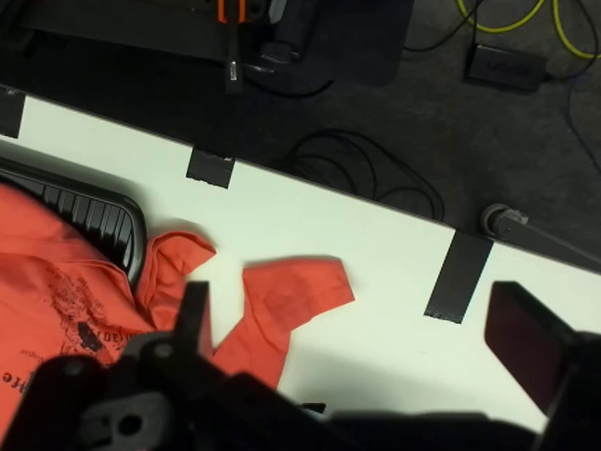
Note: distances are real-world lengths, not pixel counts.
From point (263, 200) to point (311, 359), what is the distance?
0.713 feet

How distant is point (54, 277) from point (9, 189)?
4.41 inches

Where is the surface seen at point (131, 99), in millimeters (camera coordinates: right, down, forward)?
(-443, -329, 1309)

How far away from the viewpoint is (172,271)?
0.589 m

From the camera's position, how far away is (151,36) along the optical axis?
23.17 inches

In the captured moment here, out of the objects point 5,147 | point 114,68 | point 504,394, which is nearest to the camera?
point 5,147

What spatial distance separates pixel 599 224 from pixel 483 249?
1.067m

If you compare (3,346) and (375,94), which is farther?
(375,94)

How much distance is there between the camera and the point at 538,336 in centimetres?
13.8

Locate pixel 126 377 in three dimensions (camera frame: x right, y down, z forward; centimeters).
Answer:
(-3.8, 3.4, 10.9)

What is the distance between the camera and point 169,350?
11.2 cm

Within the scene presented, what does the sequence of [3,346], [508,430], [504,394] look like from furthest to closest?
[504,394] > [3,346] > [508,430]

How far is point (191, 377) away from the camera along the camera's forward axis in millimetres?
103

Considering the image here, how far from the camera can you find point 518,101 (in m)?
1.413

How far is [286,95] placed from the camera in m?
1.349

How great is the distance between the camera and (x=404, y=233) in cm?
62.4

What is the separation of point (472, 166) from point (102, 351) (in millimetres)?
1145

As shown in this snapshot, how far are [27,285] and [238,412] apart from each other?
0.566 metres

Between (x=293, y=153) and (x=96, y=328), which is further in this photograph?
(x=293, y=153)

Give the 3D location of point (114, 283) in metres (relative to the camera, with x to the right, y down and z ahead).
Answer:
(-0.213, 0.066, 0.566)

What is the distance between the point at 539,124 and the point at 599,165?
0.680ft

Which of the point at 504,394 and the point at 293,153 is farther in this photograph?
the point at 293,153

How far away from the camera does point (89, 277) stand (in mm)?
558
